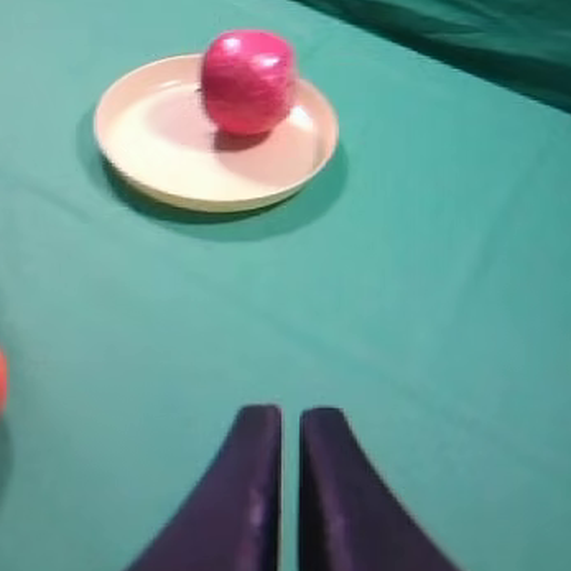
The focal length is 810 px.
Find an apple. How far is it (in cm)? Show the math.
Location: (247, 81)
Edges: (199, 88), (297, 88)
Apparent span = 297 - 199 = 98 px
True span ≈ 7.2 cm
Distance = focal length · true span / apparent span = 810 · 7.2 / 98 = 59.5 cm
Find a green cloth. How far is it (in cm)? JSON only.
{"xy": [550, 283], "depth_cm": 57.2}
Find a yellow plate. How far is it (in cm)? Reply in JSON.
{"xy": [163, 152], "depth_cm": 62.4}
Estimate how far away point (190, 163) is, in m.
0.618
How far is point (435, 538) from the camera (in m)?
0.430
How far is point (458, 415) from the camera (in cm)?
48.6
